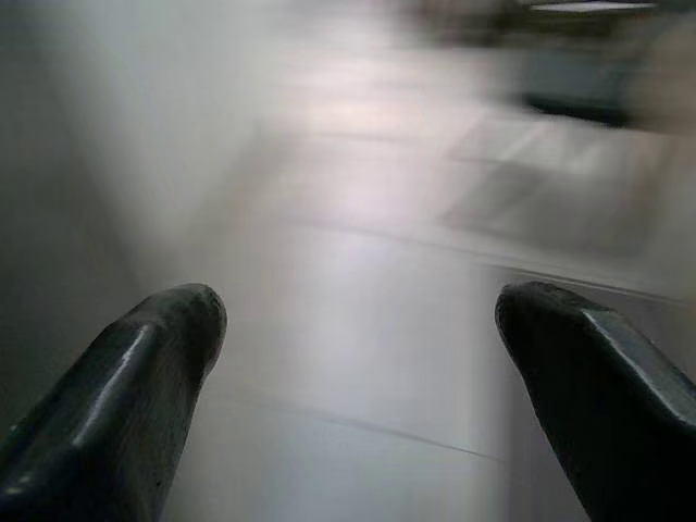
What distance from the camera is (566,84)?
1.266m

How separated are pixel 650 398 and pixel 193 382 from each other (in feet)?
0.249

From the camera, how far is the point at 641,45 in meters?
1.196

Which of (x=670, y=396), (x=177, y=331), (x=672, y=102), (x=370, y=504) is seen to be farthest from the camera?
(x=672, y=102)

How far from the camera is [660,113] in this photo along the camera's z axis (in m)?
1.071

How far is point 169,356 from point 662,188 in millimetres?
1132

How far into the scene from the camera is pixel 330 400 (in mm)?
868

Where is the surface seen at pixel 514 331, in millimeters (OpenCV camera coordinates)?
(36, 17, 96)

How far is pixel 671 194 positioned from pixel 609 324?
1.088 metres

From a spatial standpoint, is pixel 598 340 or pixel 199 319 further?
pixel 199 319

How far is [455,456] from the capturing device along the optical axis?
0.835 m

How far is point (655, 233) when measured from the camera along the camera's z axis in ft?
2.941

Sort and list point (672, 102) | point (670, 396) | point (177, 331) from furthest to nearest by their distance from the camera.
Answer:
point (672, 102) → point (177, 331) → point (670, 396)

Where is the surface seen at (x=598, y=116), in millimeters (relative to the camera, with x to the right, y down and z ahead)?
(661, -362, 1164)

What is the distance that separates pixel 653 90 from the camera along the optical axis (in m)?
1.127

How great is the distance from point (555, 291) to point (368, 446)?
33.43 inches

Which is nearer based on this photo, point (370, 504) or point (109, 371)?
point (109, 371)

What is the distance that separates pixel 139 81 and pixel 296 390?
2.358 ft

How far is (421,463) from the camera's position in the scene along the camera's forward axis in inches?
33.02

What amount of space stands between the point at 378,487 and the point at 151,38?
102.5 centimetres

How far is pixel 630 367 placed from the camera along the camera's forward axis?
64 millimetres

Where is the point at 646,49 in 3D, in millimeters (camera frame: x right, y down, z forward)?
(801, -548, 1187)

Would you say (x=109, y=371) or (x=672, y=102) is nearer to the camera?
(x=109, y=371)
